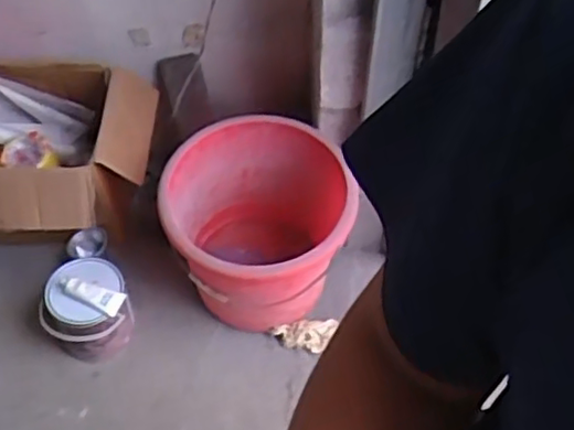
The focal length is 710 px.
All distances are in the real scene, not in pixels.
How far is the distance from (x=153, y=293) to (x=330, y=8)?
0.724 metres

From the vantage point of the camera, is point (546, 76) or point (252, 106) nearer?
point (546, 76)

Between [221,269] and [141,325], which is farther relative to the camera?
[141,325]

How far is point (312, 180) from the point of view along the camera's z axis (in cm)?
168.5

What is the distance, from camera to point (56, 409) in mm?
1470

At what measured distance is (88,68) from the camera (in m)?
1.617

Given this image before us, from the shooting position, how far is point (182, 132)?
5.599 feet

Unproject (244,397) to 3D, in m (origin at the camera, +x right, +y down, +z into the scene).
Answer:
(-0.088, 0.379, 1.480)

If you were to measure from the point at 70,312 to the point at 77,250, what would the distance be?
27.4 cm

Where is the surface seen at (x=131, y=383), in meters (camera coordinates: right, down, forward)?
(-0.323, 0.351, 1.476)

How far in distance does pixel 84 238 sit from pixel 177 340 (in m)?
0.358

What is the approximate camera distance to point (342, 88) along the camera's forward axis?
1.357 m

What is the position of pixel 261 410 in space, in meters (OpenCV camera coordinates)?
(-0.054, 0.404, 1.471)

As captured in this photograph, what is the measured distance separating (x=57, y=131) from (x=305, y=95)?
2.119 feet

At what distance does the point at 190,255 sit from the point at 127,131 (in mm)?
371

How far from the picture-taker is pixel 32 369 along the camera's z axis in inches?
59.59

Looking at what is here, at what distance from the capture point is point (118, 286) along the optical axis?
4.759 ft

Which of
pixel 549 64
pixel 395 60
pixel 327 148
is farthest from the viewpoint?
pixel 327 148

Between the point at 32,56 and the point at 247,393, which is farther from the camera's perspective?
the point at 32,56

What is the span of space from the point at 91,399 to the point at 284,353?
0.421 metres

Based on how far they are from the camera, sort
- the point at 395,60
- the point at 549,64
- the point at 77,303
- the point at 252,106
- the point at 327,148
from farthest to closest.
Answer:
1. the point at 252,106
2. the point at 327,148
3. the point at 77,303
4. the point at 395,60
5. the point at 549,64

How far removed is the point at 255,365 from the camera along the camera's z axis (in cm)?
152.5

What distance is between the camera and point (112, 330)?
1426mm
